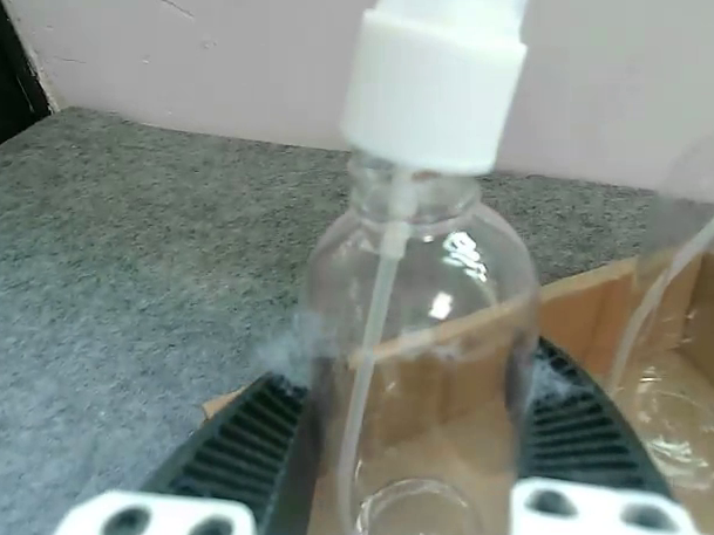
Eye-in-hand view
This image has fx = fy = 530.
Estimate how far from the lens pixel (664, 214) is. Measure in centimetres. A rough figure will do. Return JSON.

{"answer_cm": 23}

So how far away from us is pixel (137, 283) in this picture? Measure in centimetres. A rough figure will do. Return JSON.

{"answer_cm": 24}

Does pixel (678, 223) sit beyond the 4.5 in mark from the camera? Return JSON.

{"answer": true}

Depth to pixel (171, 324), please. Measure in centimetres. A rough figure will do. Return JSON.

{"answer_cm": 21}

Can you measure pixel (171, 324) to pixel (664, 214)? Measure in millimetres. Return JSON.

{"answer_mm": 217}

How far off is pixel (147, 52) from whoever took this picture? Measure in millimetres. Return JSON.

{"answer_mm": 328}

